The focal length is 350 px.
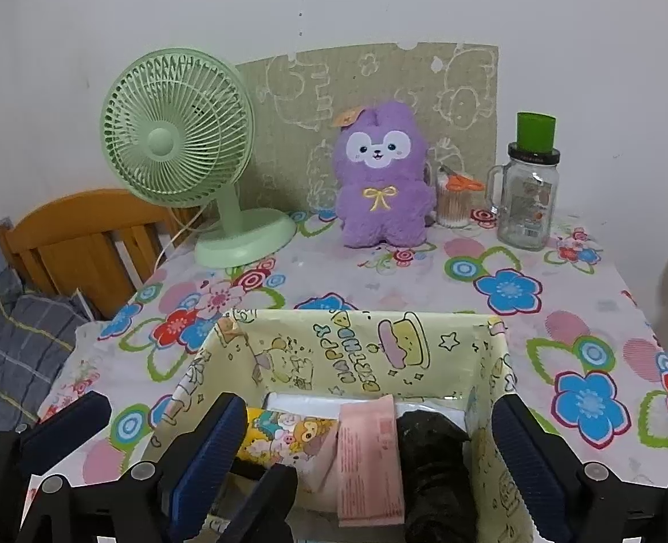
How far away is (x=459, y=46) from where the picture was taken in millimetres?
433

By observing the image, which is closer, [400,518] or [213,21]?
[400,518]

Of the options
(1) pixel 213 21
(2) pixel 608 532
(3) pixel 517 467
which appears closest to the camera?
(2) pixel 608 532

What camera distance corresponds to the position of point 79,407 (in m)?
0.12

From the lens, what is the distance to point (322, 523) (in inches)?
7.51

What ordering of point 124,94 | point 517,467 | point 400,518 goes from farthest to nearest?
point 124,94, point 400,518, point 517,467

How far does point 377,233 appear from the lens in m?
0.48

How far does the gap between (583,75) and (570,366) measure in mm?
462

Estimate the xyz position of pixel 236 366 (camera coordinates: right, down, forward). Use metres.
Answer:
(-0.073, 0.068, 0.247)

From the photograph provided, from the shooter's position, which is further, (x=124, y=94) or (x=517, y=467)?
(x=124, y=94)

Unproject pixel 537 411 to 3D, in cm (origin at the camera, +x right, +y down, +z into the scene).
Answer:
(16.6, 11.3, 23.7)

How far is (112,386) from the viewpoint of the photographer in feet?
1.09

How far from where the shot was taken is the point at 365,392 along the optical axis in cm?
25.6

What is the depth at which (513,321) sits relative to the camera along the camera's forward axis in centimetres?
33.0

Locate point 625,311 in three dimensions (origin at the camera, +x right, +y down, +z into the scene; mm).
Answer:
(340, 38, 308)

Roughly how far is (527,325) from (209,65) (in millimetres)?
447

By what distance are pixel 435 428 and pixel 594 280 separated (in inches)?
12.69

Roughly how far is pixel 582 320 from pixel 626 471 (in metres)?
0.18

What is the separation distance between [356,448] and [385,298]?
214mm

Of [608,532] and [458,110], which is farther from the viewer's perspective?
[458,110]

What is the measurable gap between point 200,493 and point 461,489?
162 millimetres

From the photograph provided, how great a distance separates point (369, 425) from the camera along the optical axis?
214mm

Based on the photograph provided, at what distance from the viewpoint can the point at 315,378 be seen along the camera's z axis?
260 millimetres
